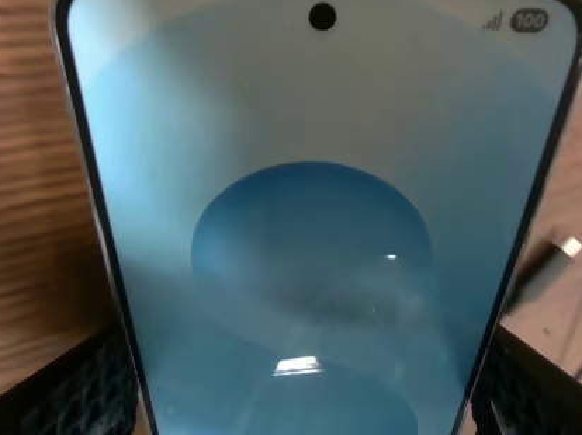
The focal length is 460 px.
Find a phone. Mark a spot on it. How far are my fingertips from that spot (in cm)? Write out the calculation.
Where the fingertips would meet: at (301, 345), depth: about 9.5 cm
Phone: at (319, 110), depth: about 6.0 cm
Forward = object depth - fingertip depth = 6.0 - 9.5 = -3.5 cm
Right of the fingertips: about 0.3 cm
Down from the fingertips: about -4.4 cm
Straight-line distance = sqrt(forward^2 + right^2 + down^2) = sqrt((-3.5)^2 + 0.3^2 + (-4.4)^2) = 5.6 cm
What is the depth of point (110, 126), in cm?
6.0
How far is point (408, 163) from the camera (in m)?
0.065
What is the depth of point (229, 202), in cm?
6.7
